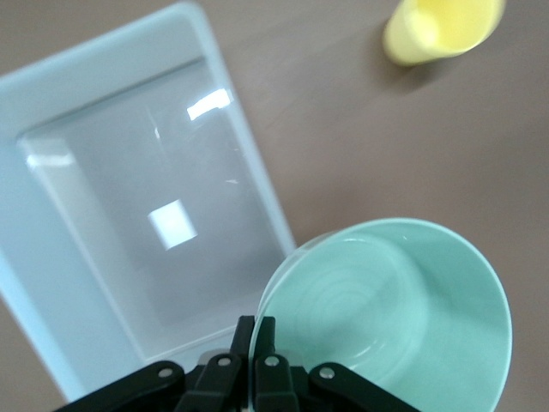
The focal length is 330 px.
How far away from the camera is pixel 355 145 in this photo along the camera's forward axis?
0.365 m

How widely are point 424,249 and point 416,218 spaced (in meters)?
0.238

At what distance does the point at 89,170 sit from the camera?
357mm

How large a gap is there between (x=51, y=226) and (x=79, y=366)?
0.476 ft

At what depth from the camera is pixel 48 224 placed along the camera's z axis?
0.345 m

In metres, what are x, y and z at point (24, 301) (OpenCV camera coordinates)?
(-0.216, 0.078, 0.281)

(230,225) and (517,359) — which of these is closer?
(230,225)

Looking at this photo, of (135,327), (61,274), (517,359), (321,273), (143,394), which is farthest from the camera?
(517,359)

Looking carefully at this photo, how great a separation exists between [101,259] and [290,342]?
0.925ft

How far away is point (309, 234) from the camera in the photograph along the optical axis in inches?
15.05

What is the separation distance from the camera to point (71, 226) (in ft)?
1.207

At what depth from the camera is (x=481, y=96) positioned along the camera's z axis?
14.20 inches

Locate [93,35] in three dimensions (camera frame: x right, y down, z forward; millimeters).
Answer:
(-186, -176, 333)

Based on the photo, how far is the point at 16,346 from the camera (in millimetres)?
392

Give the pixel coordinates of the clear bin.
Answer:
[61, 283]

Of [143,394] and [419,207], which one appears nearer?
[143,394]

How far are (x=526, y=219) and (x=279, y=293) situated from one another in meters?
0.361

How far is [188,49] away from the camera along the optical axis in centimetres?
31.0
